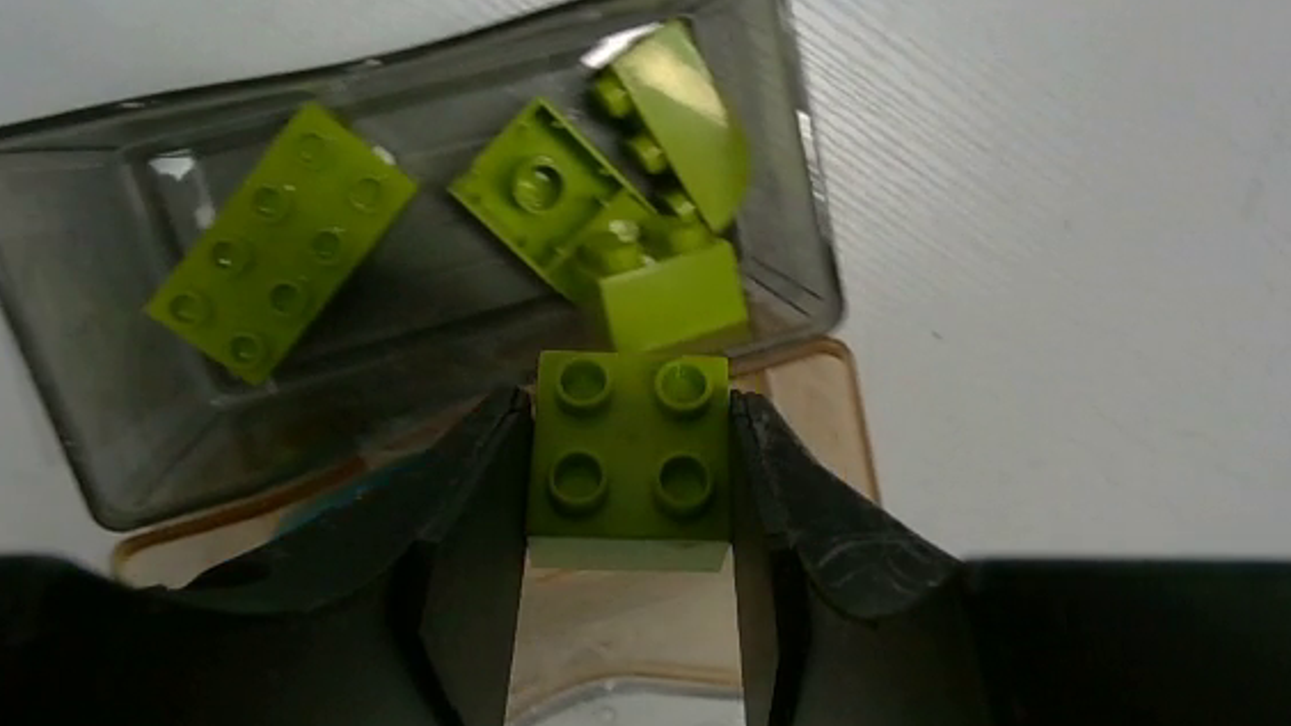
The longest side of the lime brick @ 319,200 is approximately 2.5 inches.
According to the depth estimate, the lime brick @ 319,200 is 8.2 inches from the camera.
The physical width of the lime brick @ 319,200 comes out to 1.2 inches.
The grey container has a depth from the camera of 7.6 inches.
